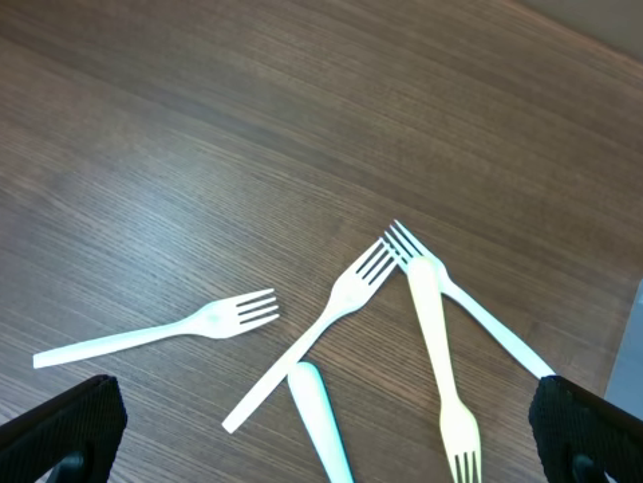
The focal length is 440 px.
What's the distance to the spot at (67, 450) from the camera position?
~0.077 m

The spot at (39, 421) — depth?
~0.071 m

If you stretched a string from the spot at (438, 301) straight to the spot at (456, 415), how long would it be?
~0.080 m

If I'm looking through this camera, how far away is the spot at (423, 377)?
~0.312 m

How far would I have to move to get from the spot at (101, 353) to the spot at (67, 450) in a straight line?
~0.250 m

